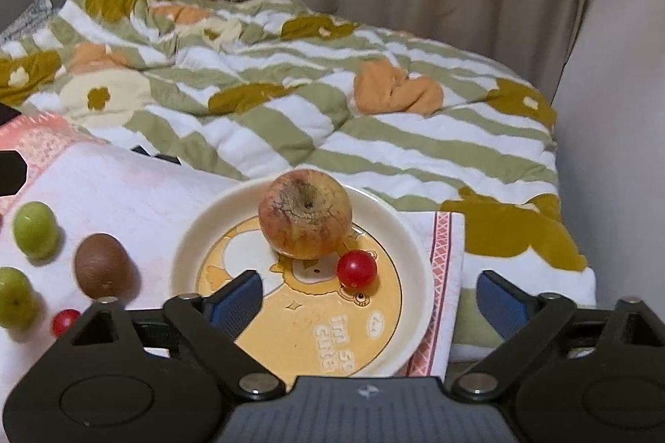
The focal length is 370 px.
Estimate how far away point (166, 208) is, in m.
0.322
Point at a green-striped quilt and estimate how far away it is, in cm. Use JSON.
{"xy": [241, 90], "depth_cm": 77.2}
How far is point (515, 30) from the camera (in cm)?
120.5
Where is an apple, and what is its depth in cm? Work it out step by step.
Pixel: (305, 210)
Edges: (278, 252), (332, 177)
Apparent size = √((332 − 278)² + (252 − 177)²) = 92 px
Real size ≈ 7.1 cm
Distance from the camera = focal length × real size ÷ apparent size = 370 × 7.1 ÷ 92 = 28.6 cm
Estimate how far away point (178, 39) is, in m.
0.899
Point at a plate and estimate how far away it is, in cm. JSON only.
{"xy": [313, 327], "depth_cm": 26.0}
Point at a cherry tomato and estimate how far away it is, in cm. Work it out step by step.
Pixel: (357, 268)
Edges: (336, 269), (376, 269)
Apparent size = 376 − 336 = 40 px
Real size ≈ 3.0 cm
Distance from the camera = focal length × real size ÷ apparent size = 370 × 3.0 ÷ 40 = 27.8 cm
